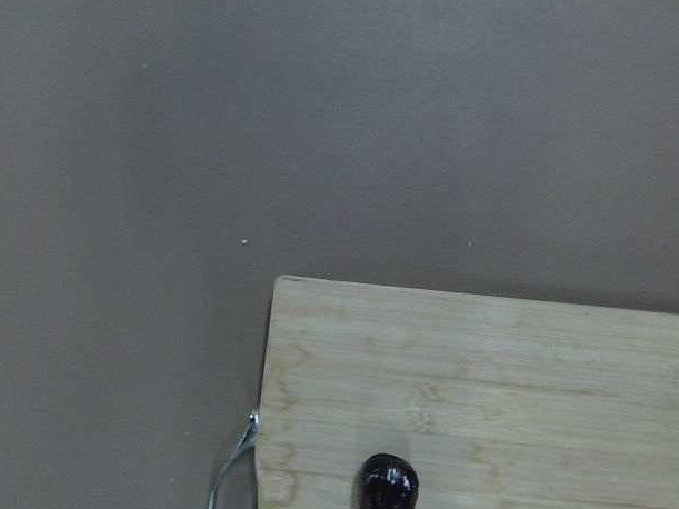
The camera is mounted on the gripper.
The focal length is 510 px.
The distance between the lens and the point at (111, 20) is 26 cm.
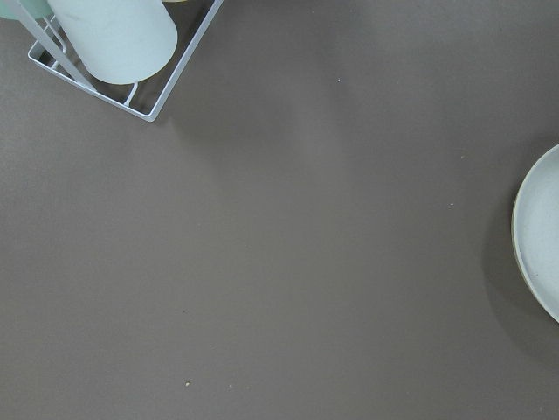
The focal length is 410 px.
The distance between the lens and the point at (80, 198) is 38 cm.
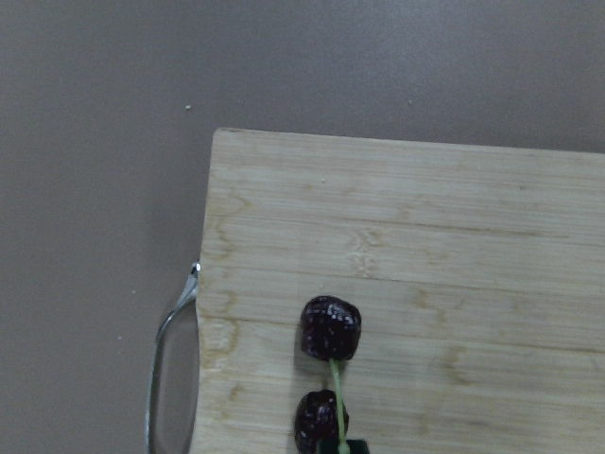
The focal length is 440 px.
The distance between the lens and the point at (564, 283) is 19 cm.
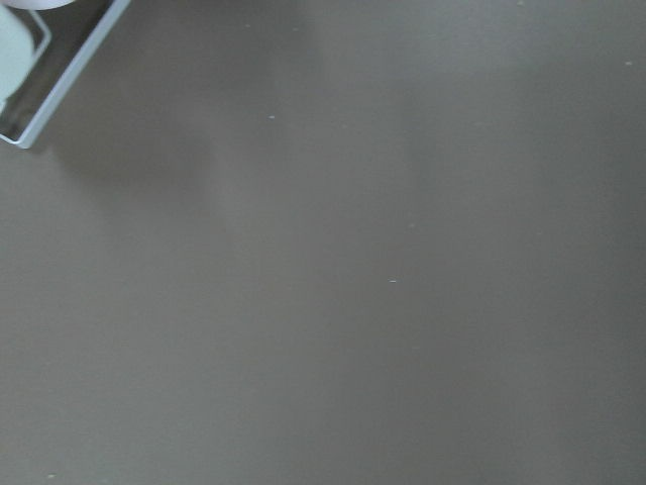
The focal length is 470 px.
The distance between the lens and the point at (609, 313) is 41 cm.
